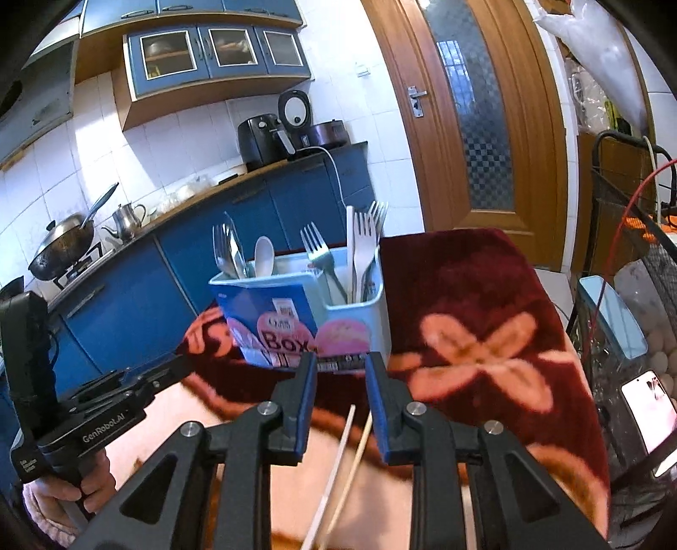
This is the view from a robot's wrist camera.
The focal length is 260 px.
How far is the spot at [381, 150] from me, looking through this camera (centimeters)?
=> 132.7 centimetres
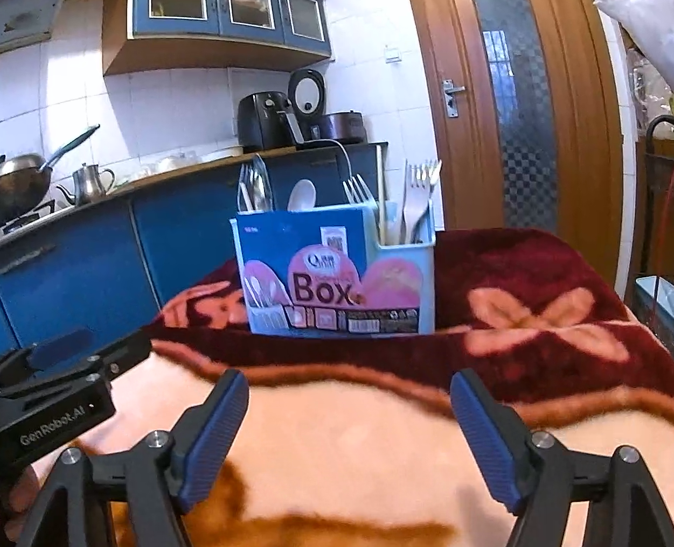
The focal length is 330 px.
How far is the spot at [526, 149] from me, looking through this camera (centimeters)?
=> 116.6 centimetres
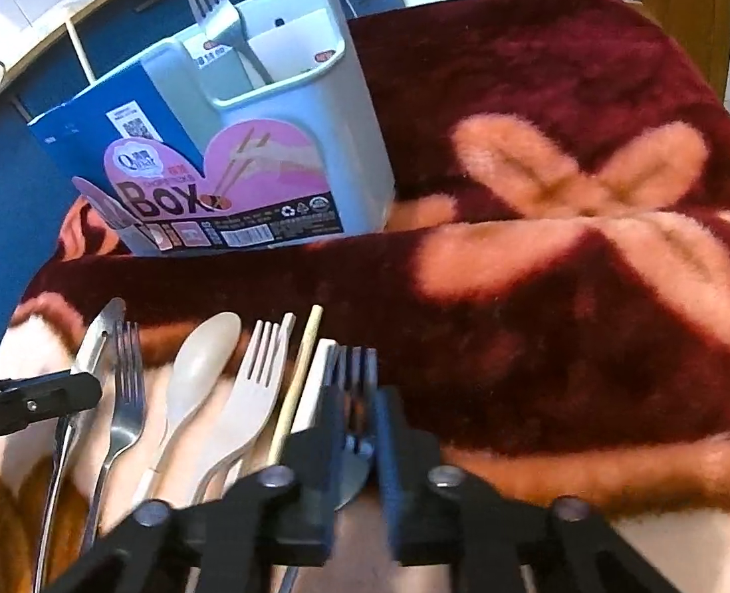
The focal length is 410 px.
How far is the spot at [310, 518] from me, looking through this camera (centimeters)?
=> 7.1 centimetres
